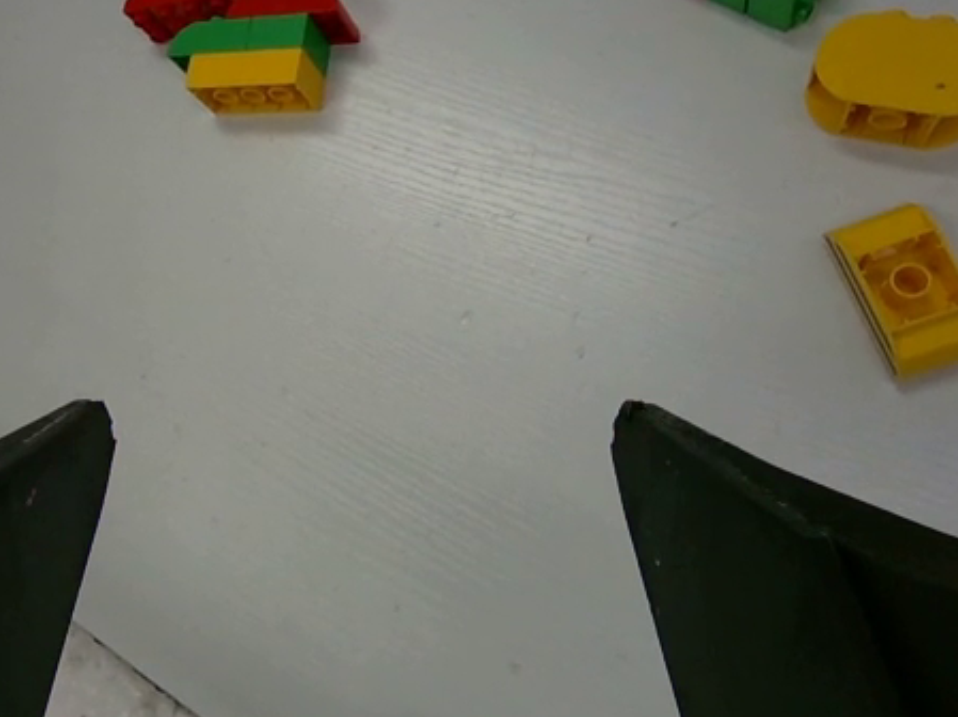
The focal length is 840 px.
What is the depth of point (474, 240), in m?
0.39
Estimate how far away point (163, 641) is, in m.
0.39
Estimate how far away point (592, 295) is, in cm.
36.2
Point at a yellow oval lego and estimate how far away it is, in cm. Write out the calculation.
Location: (899, 80)
Edges: (897, 144), (916, 18)
Size in the image = √((916 - 897)² + (144 - 18)²) = 127 px
Actual size ≈ 4.7 cm
Distance from the camera = focal length × actual size / size in the image = 840 × 4.7 / 127 = 31.1 cm
